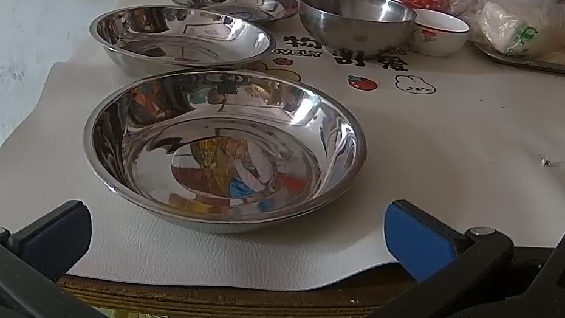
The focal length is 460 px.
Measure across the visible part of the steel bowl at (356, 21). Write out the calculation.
Real size ≈ 11.1 cm
Edge pixels: (302, 23), (413, 26)
Size in the image = √((413 − 302)² + (26 − 23)²) = 111 px
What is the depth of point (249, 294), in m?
0.192
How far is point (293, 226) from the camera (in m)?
0.229
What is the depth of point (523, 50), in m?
0.447
